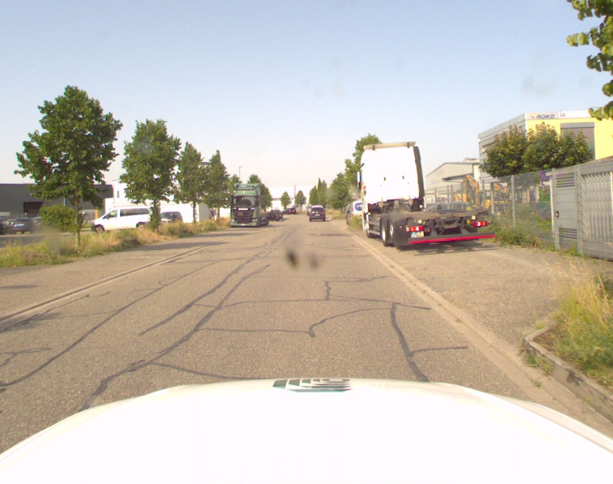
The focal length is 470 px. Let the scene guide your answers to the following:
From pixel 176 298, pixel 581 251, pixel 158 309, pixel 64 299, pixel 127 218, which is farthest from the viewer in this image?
pixel 127 218

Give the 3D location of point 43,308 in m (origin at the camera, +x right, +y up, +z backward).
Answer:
(-4.40, -1.07, -7.98)

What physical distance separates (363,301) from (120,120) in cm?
1251

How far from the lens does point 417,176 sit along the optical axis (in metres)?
19.7

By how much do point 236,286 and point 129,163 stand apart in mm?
16567

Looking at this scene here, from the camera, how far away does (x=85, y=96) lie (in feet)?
50.0

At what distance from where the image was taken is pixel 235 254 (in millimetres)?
15121

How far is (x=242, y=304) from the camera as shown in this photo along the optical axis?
23.8 ft

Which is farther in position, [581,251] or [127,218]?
[127,218]

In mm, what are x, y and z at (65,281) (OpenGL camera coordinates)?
(-5323, -825, -10484)

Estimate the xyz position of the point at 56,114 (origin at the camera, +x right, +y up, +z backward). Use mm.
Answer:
(-8227, 4147, -15169)

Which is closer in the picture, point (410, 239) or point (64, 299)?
point (64, 299)

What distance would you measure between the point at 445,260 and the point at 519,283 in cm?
336

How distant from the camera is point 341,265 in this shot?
11503mm

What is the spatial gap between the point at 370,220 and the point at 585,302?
1556 centimetres

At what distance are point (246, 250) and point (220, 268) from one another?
4755mm

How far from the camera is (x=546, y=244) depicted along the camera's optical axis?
1288cm

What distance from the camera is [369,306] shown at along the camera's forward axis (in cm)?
700

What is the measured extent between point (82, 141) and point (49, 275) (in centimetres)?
566

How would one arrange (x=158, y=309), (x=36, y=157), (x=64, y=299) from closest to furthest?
(x=158, y=309), (x=64, y=299), (x=36, y=157)

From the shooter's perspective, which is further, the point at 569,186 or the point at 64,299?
the point at 569,186

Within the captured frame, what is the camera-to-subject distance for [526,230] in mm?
13133

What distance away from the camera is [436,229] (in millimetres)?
14761
